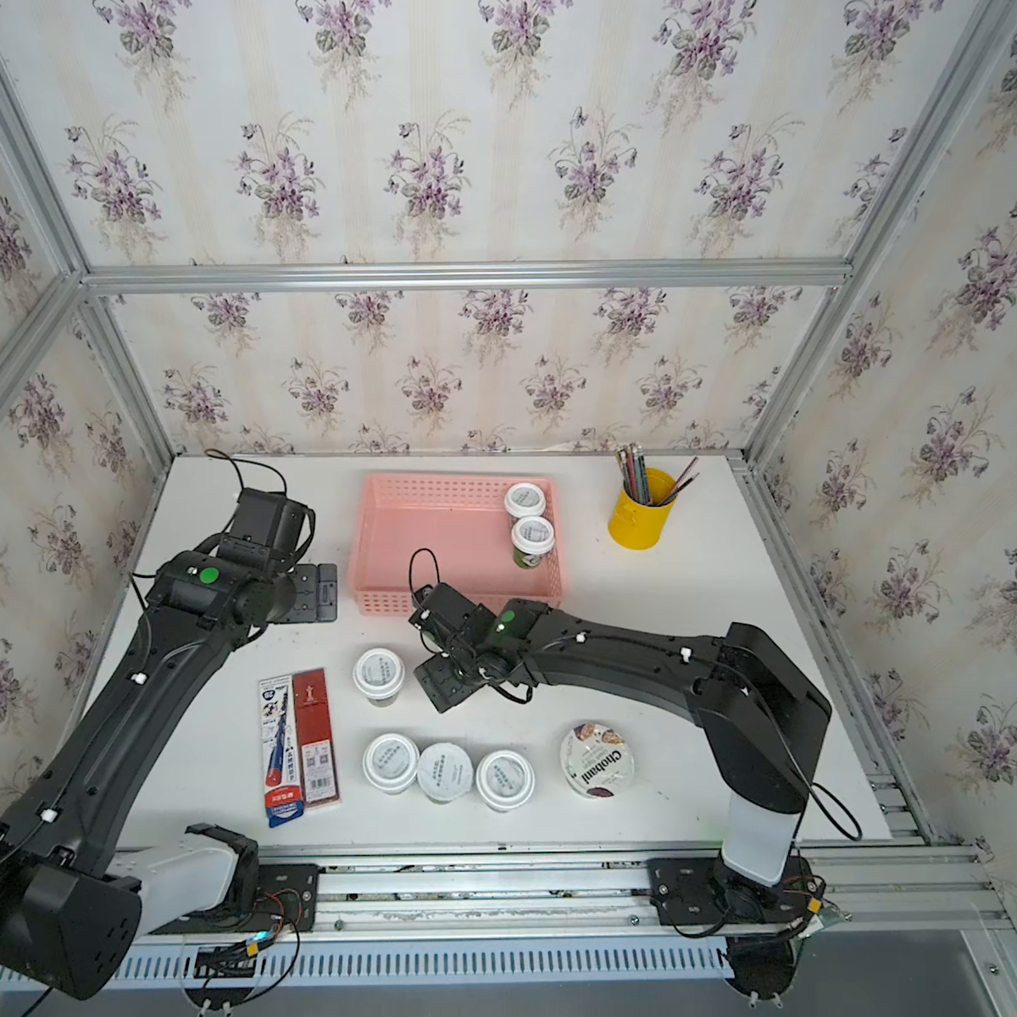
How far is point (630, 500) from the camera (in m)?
1.015
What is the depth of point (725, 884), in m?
0.678
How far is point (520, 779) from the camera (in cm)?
77.1
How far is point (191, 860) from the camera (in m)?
0.578
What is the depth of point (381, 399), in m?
1.175
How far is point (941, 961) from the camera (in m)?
0.718
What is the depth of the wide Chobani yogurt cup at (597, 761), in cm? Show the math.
Edge pixels: (597, 722), (597, 800)
Real size ≈ 9.5 cm
Size in the image = 800 − 722 = 78 px
Focal length ≈ 620 px
Depth = focal length × real size ÷ size in the image = 620 × 9.5 ÷ 78 = 75.5 cm
